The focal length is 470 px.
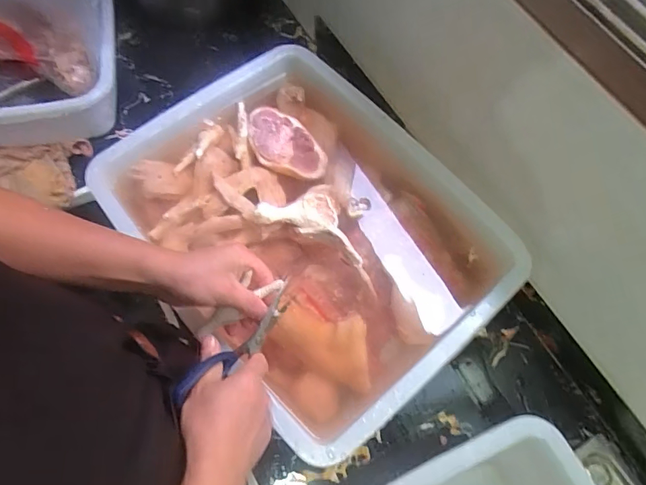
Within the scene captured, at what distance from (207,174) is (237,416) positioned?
375 millimetres

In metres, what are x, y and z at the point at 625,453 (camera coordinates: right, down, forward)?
(0.401, 0.279, 0.623)

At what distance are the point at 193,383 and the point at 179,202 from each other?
0.304 metres

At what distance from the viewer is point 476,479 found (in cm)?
64.5

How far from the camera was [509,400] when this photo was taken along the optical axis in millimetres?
669

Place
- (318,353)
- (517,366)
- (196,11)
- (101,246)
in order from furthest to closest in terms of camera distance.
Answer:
(196,11)
(517,366)
(318,353)
(101,246)

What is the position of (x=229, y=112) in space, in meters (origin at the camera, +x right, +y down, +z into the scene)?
(-0.138, -0.191, 0.690)

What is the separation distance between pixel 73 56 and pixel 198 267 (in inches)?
17.62

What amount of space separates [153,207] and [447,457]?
496mm

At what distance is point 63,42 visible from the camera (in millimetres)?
680

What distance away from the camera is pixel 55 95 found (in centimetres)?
68.3

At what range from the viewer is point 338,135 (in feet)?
2.375

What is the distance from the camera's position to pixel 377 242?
0.639m

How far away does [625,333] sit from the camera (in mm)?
506

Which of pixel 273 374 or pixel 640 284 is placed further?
pixel 273 374

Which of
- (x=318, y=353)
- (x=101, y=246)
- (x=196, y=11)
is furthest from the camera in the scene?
(x=196, y=11)

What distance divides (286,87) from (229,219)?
218 millimetres

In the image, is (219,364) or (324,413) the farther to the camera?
(324,413)

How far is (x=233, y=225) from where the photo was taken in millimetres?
644

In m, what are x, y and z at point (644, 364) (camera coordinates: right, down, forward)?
(0.348, 0.132, 0.508)

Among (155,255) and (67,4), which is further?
(67,4)

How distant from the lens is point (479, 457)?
50.3 cm

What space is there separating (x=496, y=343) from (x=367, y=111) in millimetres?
392
